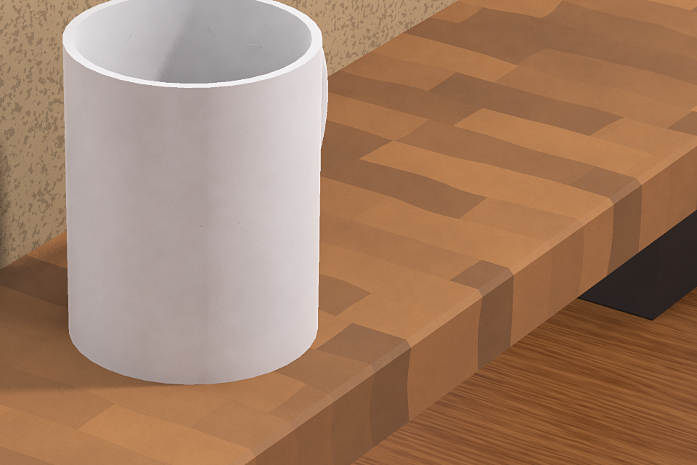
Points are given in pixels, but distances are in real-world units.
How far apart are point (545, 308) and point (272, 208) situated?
14.9 cm

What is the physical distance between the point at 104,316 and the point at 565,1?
0.346 meters

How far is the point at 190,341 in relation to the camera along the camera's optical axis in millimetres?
968

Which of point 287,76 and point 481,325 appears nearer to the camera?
point 287,76

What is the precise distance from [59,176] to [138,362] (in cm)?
10.6

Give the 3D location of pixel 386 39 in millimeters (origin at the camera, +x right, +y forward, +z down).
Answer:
(14, 1221, -72)

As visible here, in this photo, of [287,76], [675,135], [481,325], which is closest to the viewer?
[287,76]

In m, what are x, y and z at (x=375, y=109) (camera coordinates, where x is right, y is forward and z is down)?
(0.009, 1.164, -0.044)

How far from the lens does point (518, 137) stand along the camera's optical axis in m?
1.144

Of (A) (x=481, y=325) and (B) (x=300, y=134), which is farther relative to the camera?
(A) (x=481, y=325)

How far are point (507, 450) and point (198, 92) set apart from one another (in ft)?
6.061

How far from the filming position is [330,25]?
118.3 cm

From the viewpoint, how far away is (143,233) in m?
0.956

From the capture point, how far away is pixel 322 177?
1.111 meters

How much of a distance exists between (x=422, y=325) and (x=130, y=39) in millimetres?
127

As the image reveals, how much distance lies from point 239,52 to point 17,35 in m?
0.071

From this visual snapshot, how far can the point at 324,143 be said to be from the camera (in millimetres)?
1136

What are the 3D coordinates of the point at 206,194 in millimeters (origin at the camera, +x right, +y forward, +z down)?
(-41, 948, -11)

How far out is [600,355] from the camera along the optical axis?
2.918 meters

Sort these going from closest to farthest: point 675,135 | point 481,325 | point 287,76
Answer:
point 287,76, point 481,325, point 675,135

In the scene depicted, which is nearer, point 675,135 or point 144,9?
point 144,9

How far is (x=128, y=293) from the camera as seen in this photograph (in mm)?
966

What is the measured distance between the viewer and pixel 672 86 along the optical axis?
1.189 m
